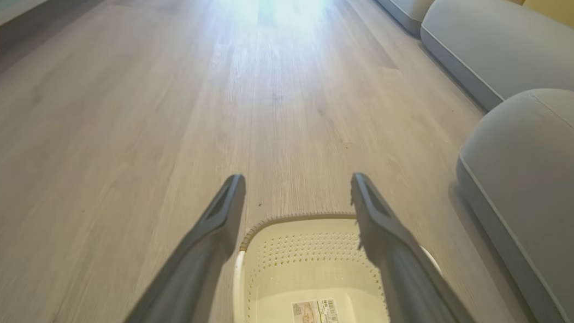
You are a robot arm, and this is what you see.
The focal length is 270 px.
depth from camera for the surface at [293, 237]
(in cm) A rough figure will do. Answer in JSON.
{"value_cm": 47}
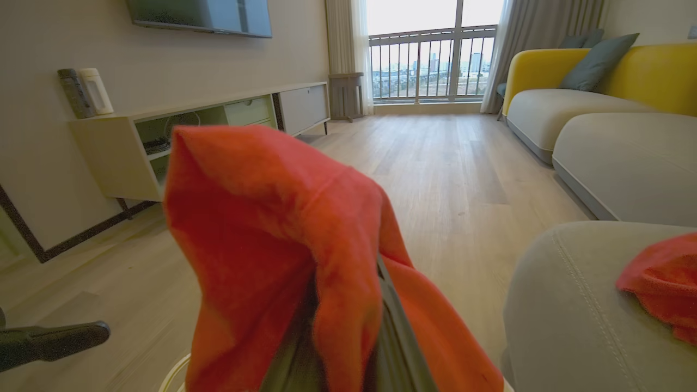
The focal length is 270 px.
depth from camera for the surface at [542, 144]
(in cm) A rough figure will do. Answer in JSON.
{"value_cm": 166}
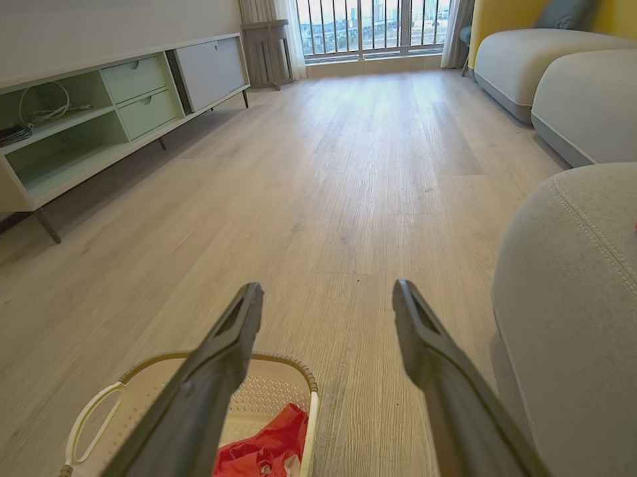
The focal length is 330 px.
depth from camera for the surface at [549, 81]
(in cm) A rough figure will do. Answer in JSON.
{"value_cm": 134}
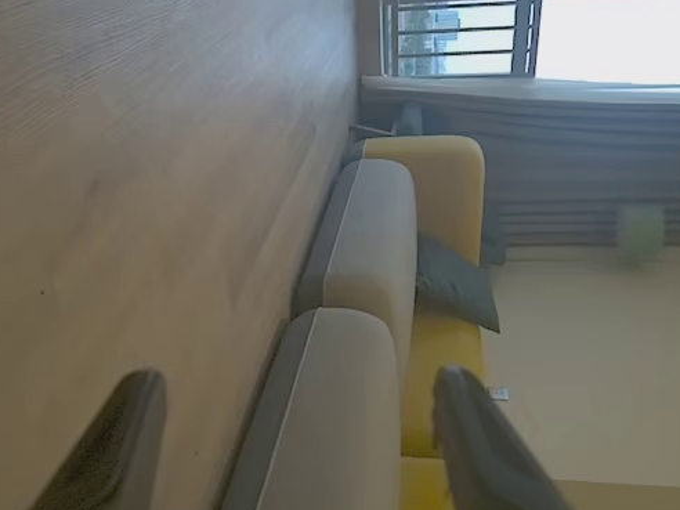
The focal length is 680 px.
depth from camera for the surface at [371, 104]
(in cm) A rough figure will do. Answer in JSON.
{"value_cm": 413}
